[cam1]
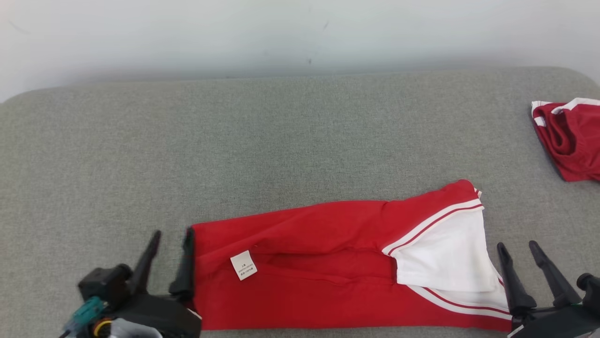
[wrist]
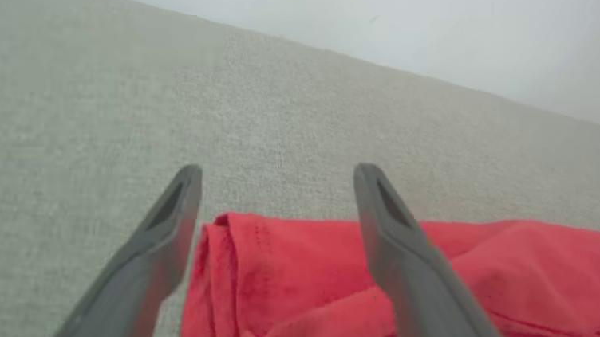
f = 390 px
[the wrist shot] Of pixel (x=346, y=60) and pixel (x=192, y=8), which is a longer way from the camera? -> Pixel (x=192, y=8).
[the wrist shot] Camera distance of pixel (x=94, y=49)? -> 25.4 centimeters.
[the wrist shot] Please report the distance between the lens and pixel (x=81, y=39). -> 25.8 centimeters.
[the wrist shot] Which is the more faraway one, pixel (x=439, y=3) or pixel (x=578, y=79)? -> Pixel (x=578, y=79).
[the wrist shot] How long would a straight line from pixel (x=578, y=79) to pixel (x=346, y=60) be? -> 53.9 centimeters.
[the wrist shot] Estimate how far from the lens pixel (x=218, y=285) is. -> 15.6 centimeters.
